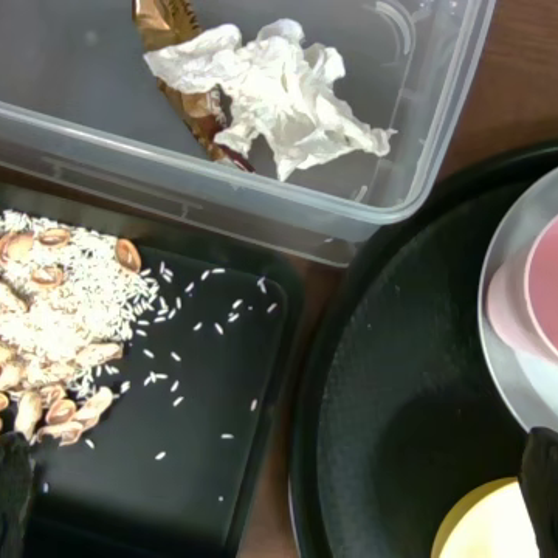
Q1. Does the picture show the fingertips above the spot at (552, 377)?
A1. no

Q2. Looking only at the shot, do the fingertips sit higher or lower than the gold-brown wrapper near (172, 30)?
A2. lower

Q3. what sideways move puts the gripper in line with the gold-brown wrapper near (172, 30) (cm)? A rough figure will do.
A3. 7 left

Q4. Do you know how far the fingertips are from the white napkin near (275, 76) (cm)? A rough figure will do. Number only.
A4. 22

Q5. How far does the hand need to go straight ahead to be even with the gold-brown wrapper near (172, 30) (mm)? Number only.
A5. 266

